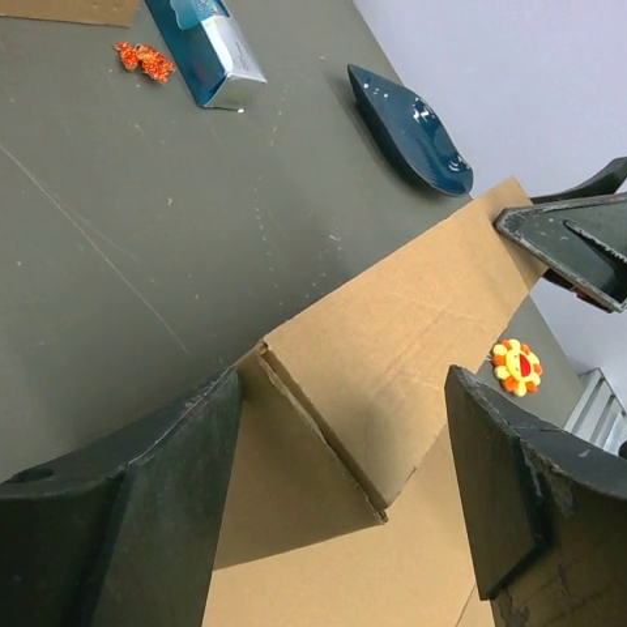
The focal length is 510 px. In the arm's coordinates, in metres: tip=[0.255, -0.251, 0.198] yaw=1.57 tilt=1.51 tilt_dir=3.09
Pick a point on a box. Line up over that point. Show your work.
Box: at (345, 414)
Spot straight below the gripper: (334, 384)
Gap right in the image ~ 0.004 m
Gap up in the image ~ -0.008 m
Image right, in the arm's axes = (cos(yaw), sin(yaw)) = (cos(1.57), sin(1.57)) = (0.001, 1.000)
Image up, in the arm's axes = (-sin(yaw), cos(yaw)) = (-1.000, 0.001)
Move = gap right * image right + gap up * image up = 0.004 * (0.001, 1.000) + (-0.008) * (-1.000, 0.001) = (0.008, 0.004) m
New position = tip + move = (0.255, -0.251) + (0.008, 0.004) = (0.263, -0.247) m
Distance to move = sqrt(0.008**2 + 0.004**2) = 0.009 m
Lined up to begin with (within 0.02 m)? 0.009 < 0.02, so yes
